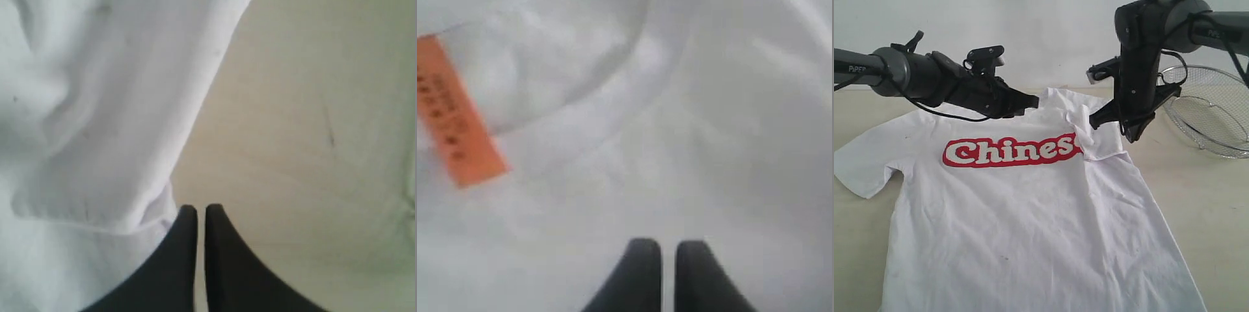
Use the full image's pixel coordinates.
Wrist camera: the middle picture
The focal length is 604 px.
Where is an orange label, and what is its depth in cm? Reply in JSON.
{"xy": [446, 113], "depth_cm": 16.5}
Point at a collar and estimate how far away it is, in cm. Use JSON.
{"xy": [598, 108], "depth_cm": 18.8}
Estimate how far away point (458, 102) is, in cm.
16.8
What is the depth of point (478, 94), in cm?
17.5
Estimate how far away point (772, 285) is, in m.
0.180
